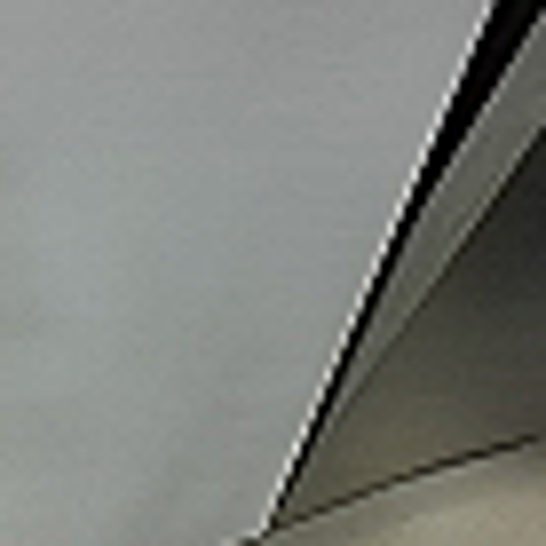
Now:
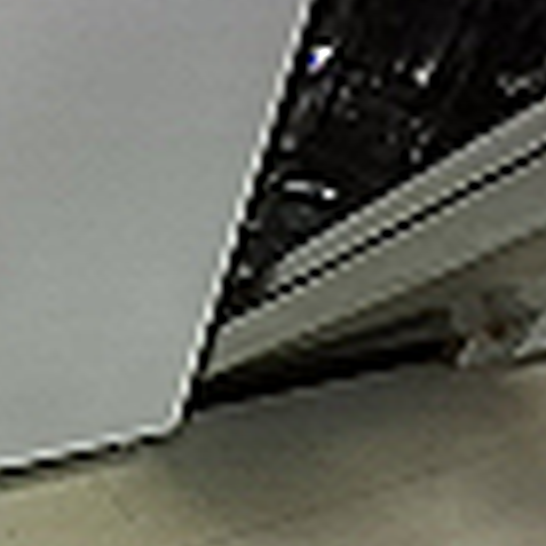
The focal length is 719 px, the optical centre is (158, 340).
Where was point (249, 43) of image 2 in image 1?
[393, 132]
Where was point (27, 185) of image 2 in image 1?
[131, 306]
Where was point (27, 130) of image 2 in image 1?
[137, 246]
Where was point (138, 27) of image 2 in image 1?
[272, 124]
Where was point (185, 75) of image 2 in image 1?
[319, 172]
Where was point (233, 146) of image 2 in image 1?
[361, 244]
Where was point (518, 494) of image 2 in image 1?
out of view
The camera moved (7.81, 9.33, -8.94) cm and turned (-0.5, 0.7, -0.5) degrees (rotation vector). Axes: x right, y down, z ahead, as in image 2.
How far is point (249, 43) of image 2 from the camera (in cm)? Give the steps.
Match in image 1: (393, 132)
Lens distortion: small
With the camera's turn undone = (393, 132) rotated by (0.5, -0.7, 0.5) degrees = (386, 128)
Disparity in x = 386 - 249 = 137 px
Pixels from centre = 386 - 158 = 228 px
Depth = (focal length * move right - pixels from centre * move ahead) / disparity = (719 * 7.81 - 228 * (-8.94)) / 137 = (5615.39 - (-2038.32)) / 137 = 7653.71 / 137 = 55.9 cm
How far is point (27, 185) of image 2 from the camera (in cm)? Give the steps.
Match in image 1: (131, 306)
Lens distortion: small
With the camera's turn undone = (131, 306) rotated by (0.5, -0.7, 0.5) degrees = (123, 299)
Disparity in y = 299 - 185 = 114 px
Pixels from centre = 299 - 340 = -41 px
Depth = (focal length * move down - pixels from centre * move ahead) / disparity = (719 * 9.33 - (-41) * (-8.94)) / 114 = (6708.27 - 366.54) / 114 = 6341.73 / 114 = 55.6 cm
